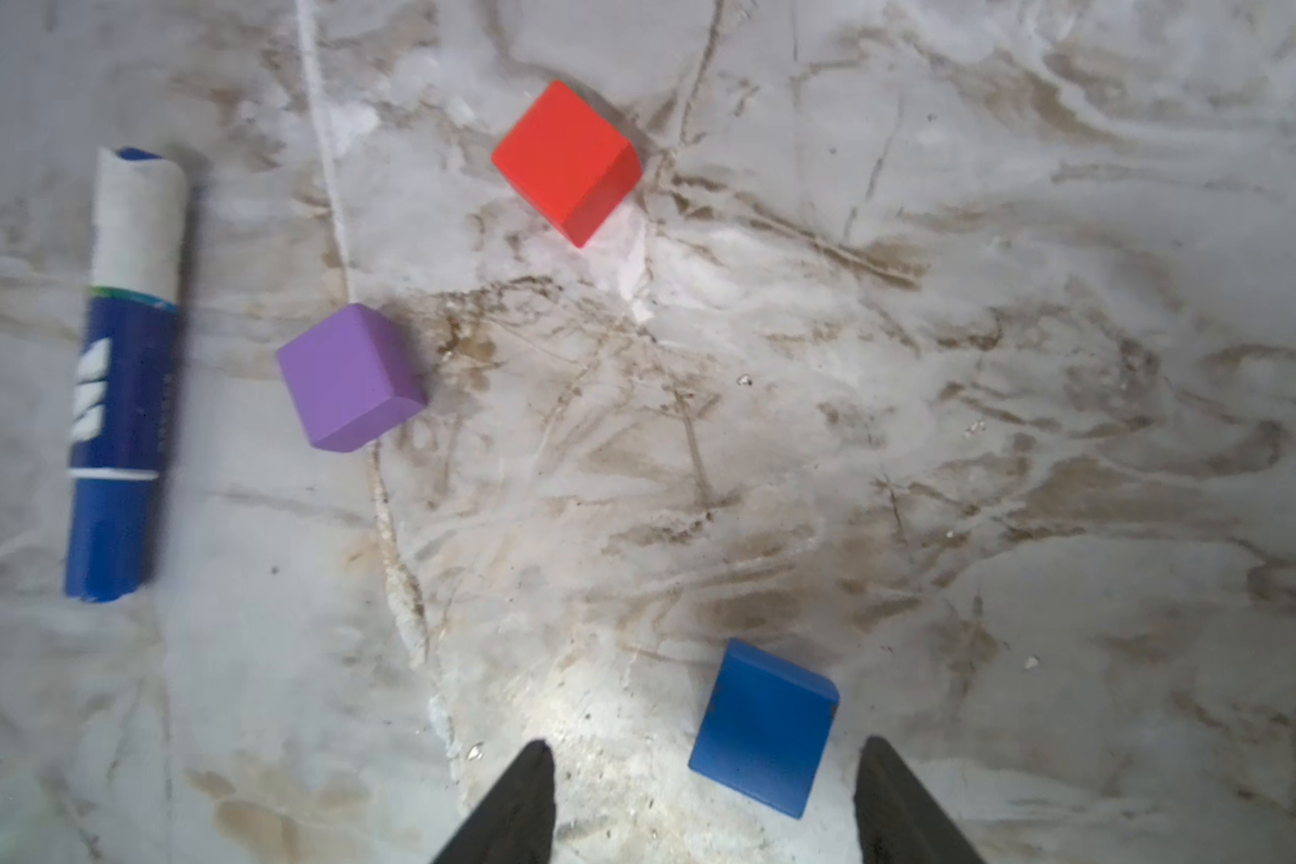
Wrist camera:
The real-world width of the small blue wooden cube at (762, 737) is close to 3.0 centimetres.
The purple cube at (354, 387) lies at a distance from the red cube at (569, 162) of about 8.5 centimetres.
